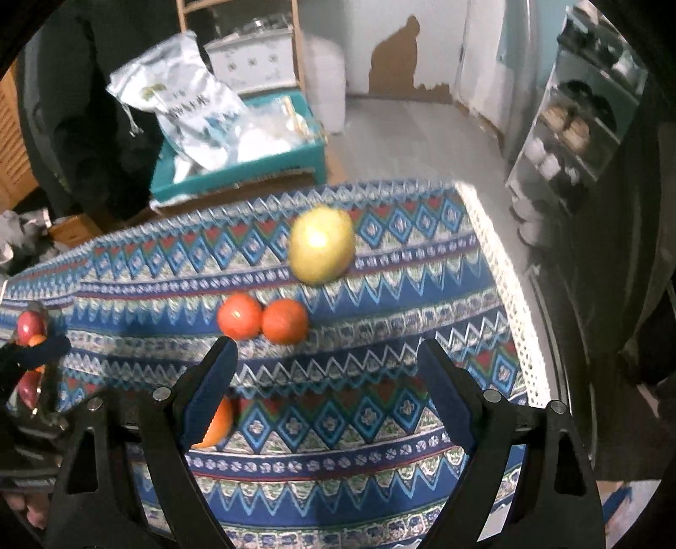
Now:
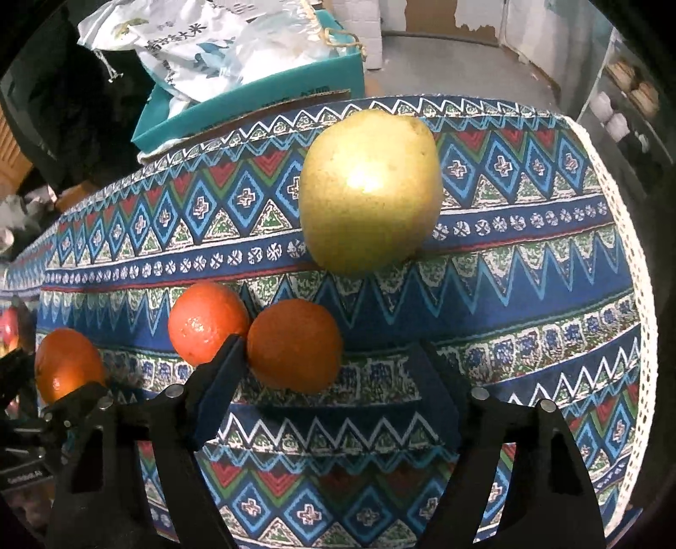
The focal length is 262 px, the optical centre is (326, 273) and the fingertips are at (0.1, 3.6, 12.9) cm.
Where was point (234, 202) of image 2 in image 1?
[246, 247]
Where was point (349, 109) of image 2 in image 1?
[312, 193]
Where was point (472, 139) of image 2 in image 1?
[383, 210]
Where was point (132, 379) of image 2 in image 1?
[172, 354]
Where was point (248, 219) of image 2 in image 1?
[255, 257]
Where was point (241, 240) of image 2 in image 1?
[251, 269]
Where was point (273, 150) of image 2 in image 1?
[269, 219]
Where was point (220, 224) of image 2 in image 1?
[238, 260]
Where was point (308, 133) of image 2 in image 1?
[289, 210]
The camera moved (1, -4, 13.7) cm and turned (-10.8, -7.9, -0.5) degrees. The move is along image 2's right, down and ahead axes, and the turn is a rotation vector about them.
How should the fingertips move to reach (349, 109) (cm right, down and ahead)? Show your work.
Same point in image 1: (312, 193)
Lens distortion: too large to triangulate
Depth by eye ≈ 16.0 cm
Right of the camera ≈ 1.6 cm
Down from the camera ≈ -11.8 cm
Offset = (right, down, depth) − fingertips = (1.6, -11.8, 16.0) − (0.1, 3.6, 12.9) = (1.5, -15.4, 3.1) cm
Would closing now pinch that exact spot? no
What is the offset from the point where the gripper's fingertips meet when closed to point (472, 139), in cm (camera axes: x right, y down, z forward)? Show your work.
Same point in image 1: (383, 210)
Lens distortion: too large to triangulate
Depth by eye ≈ 14.4 cm
Right of the camera ≈ 10.2 cm
Down from the camera ≈ -9.4 cm
Offset = (right, down, depth) − fingertips = (10.2, -9.4, 14.4) − (0.1, 3.6, 12.9) = (10.1, -13.0, 1.5) cm
Would closing now pinch that exact spot? no
